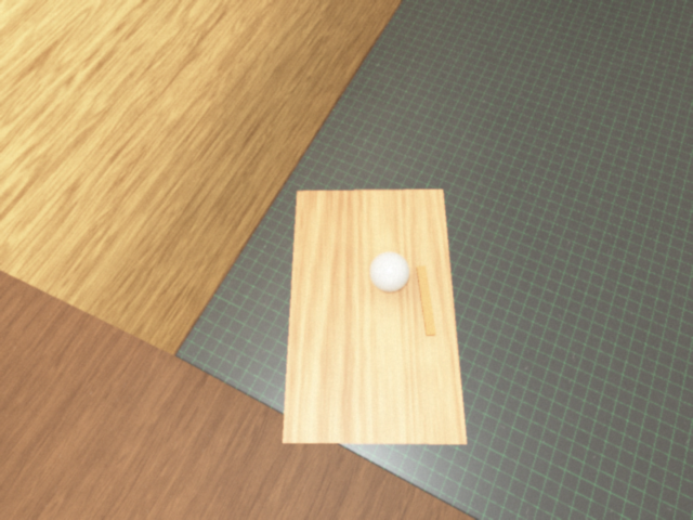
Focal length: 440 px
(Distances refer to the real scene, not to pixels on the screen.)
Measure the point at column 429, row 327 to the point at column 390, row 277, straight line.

About 0.09 metres.

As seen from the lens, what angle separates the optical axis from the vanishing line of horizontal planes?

About 67°.

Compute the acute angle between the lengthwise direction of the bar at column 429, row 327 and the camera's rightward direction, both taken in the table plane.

About 86°.

